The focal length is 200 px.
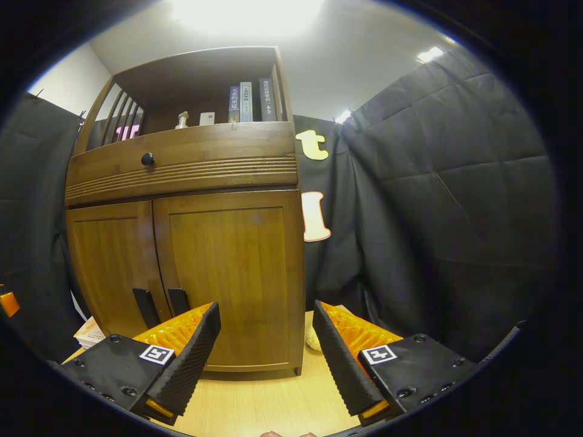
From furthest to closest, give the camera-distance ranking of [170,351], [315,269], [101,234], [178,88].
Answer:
[315,269]
[178,88]
[101,234]
[170,351]

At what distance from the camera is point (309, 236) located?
100.8cm

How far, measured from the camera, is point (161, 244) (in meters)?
0.284

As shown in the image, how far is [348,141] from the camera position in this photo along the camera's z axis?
1.172m

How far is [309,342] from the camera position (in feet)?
1.918

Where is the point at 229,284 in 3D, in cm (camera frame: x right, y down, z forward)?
(-10.7, 13.5, 31.5)

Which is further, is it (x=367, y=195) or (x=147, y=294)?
(x=367, y=195)

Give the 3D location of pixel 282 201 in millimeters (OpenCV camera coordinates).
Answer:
(-15, -32, 332)

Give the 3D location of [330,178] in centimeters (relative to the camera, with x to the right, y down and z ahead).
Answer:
(23.7, -27.1, 112.4)

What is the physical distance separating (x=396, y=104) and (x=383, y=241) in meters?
0.824

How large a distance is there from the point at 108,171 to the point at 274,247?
389 mm

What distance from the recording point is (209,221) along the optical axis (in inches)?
11.99

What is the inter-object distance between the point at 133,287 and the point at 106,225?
0.506 feet

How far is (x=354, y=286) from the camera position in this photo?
1.046m

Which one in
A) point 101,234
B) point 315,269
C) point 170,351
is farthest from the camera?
point 315,269

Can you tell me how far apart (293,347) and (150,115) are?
1.085 meters

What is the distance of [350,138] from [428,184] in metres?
0.657

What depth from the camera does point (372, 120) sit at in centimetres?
93.4

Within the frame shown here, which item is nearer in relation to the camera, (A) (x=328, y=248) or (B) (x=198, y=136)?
(B) (x=198, y=136)

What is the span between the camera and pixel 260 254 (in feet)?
1.070

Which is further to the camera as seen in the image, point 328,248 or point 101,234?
point 328,248

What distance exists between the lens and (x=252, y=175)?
12.76 inches

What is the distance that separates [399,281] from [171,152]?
1041 mm
